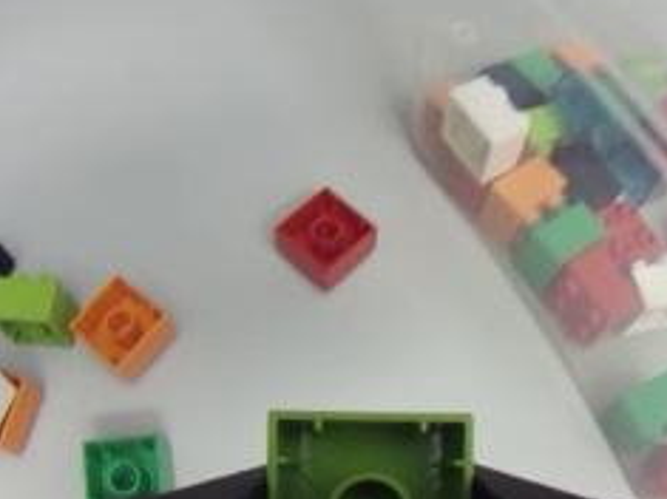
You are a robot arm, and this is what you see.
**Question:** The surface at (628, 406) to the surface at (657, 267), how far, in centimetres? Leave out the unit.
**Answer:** 7.4

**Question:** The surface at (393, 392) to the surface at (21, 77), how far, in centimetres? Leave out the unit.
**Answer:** 28.9

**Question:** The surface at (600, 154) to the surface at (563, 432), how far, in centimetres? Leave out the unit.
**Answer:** 13.1

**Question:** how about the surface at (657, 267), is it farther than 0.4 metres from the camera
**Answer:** Nope

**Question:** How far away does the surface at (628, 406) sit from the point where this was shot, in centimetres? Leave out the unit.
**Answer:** 21.8

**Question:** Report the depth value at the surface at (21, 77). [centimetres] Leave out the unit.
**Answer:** 35.6

